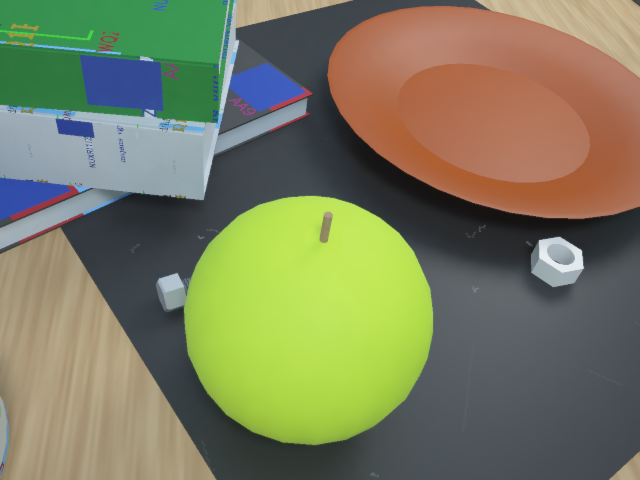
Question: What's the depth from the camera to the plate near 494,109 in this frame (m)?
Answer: 0.368

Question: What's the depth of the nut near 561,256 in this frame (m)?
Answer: 0.293

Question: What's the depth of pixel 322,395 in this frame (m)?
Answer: 0.175

